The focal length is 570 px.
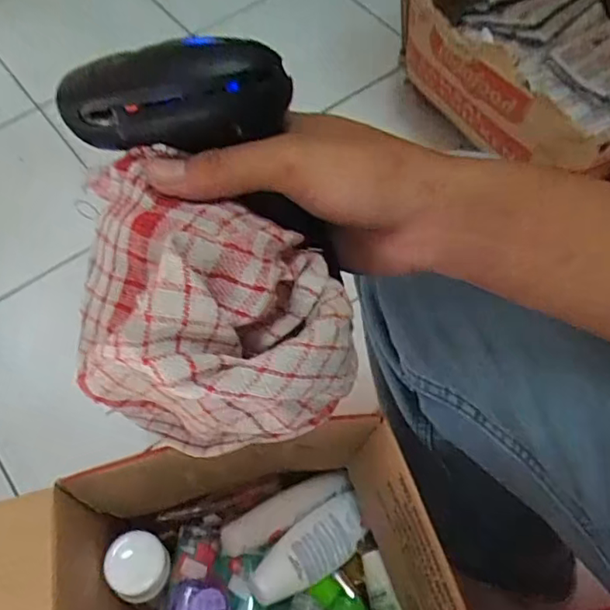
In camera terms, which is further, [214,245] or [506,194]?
[506,194]

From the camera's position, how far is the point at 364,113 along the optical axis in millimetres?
1014

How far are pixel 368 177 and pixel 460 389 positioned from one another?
16.4 cm

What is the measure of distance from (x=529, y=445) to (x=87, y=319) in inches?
9.87

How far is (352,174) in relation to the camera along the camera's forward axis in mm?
228

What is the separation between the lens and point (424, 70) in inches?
32.91

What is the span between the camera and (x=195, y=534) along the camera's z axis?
1.690 feet

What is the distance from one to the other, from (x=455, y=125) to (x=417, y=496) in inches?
25.50

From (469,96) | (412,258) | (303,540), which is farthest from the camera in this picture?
(469,96)

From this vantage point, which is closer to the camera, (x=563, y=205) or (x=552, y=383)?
(x=563, y=205)

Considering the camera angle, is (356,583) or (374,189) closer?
(374,189)

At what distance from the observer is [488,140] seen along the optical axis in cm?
77.1

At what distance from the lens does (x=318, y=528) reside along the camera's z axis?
0.504 metres

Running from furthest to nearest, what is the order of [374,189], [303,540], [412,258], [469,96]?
[469,96] > [303,540] > [412,258] > [374,189]

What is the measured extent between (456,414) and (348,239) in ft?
0.492

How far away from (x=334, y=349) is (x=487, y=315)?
0.440ft

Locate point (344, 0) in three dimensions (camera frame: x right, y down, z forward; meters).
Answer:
(0.080, -0.608, 1.143)

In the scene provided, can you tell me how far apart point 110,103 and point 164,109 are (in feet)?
0.073

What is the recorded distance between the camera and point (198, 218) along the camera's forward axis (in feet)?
0.766

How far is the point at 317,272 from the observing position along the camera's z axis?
9.32 inches

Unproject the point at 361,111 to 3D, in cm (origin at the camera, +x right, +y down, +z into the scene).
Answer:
(9.9, -34.0, 100.6)

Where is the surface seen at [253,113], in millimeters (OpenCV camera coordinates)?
(-21, -79, 238)

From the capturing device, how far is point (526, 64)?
2.625 ft
